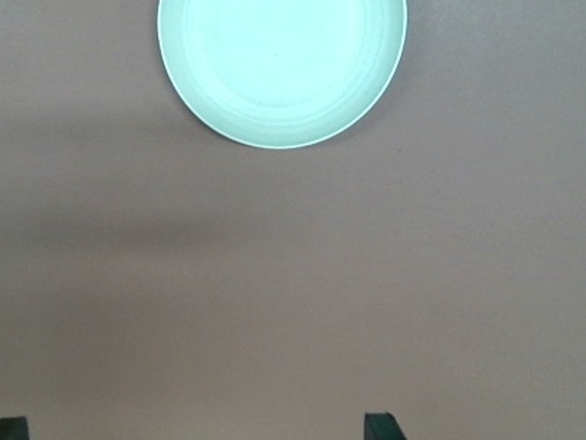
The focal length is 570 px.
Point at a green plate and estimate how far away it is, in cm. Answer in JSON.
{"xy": [282, 16], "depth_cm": 52.7}
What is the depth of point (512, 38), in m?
0.523
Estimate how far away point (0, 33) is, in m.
0.554
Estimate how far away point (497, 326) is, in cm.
61.0
